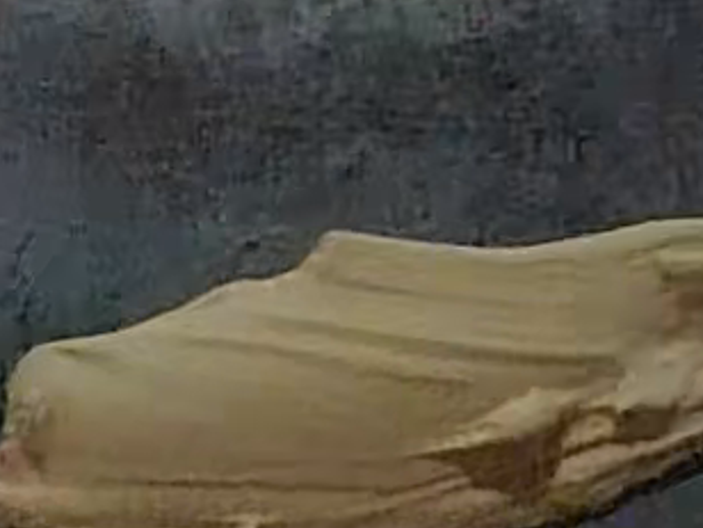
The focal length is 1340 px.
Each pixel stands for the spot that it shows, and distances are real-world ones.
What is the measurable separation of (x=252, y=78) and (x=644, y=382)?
7.01 inches

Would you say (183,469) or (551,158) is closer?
(183,469)

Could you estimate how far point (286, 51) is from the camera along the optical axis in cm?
50.5

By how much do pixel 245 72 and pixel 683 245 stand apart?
171 millimetres

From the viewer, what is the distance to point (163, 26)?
19.68 inches

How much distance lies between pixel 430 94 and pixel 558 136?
0.052 m

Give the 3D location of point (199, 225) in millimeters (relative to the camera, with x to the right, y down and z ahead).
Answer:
(-55, -14, 489)

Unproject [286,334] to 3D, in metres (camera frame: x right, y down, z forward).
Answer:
(-0.023, 0.025, 0.474)

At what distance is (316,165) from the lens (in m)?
0.499

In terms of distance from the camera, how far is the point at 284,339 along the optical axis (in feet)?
1.553

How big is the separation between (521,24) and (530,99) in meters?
0.030

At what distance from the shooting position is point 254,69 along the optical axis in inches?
19.78

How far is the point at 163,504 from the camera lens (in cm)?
46.1

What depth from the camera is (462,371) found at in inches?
18.85

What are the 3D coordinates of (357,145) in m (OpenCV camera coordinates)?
(0.002, -0.044, 0.503)

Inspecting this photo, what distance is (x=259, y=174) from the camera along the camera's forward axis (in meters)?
0.496

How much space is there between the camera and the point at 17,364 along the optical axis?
0.464 m

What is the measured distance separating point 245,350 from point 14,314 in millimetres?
83

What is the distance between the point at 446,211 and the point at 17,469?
0.180 m
